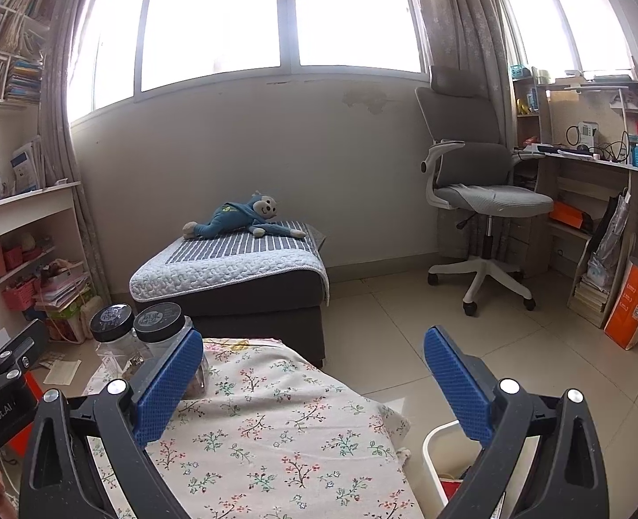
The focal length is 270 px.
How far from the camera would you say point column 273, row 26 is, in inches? Maybe 37.6 inches.
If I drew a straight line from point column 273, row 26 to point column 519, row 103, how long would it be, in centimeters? That's roughly 154.2 centimeters.
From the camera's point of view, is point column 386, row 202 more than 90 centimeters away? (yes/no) yes
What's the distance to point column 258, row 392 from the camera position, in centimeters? The camera is 41.9 centimeters from point column 258, row 392.
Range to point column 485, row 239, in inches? Roughly 44.1 inches.
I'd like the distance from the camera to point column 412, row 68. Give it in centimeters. Close to 114.8 centimeters.
